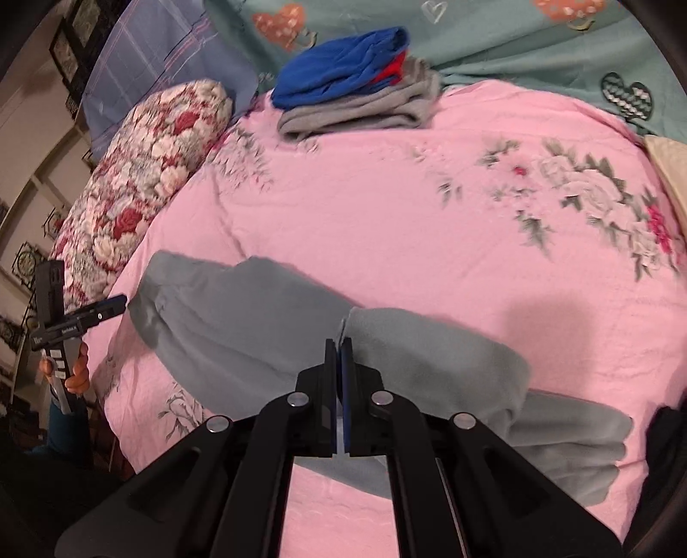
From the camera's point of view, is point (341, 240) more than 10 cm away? Yep.
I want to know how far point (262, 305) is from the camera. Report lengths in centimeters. 25.7 cm.
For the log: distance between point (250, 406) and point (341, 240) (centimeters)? 19.3 cm.
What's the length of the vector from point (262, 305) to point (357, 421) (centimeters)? 20.4 cm.
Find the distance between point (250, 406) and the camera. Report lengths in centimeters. 20.9 cm.
